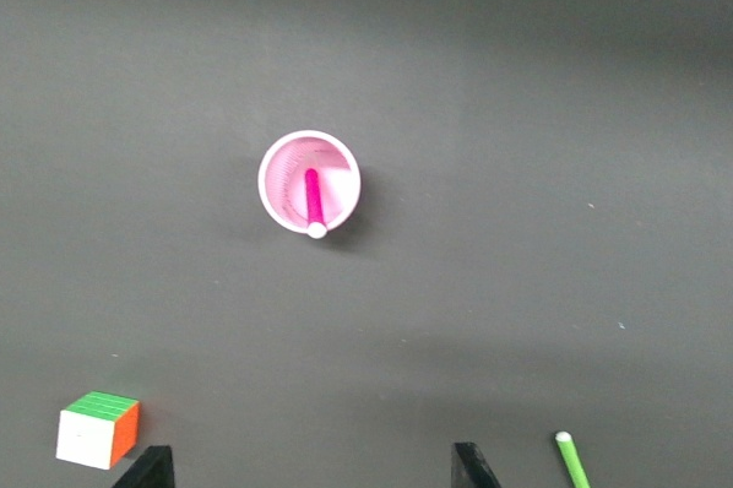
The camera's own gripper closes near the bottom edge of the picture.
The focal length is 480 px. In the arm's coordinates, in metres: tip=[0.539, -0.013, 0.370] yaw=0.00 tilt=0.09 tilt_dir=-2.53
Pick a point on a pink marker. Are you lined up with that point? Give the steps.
Pink marker: at (318, 229)
Going straight down, the gripper lands at: (361, 303)
Error right in the picture: about -0.032 m
Error up in the picture: about 0.084 m
Picture right, in the arm's axes = (cos(yaw), sin(yaw)) = (cos(0.00), sin(0.00)) = (1.000, 0.000)
Picture up, in the arm's axes = (-sin(yaw), cos(yaw)) = (0.000, 1.000)
Move = error right * picture right + error up * picture up = -0.032 * (1.000, 0.000) + 0.084 * (0.000, 1.000) = (-0.032, 0.084) m
Target = tip + move = (0.539, -0.013) + (-0.032, 0.084) = (0.507, 0.071) m
Length of the move = sqrt((-0.032)^2 + 0.084^2) = 0.090 m
Lined up (within 0.02 m)? 0.090 >= 0.02, so no
